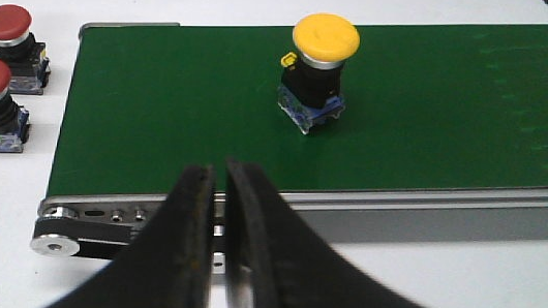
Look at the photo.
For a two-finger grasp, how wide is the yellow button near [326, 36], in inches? Around 1.5in
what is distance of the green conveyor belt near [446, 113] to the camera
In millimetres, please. Around 355mm
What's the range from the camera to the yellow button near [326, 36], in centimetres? Around 30.4cm
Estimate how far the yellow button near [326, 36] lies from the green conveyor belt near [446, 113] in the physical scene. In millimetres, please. Around 117mm
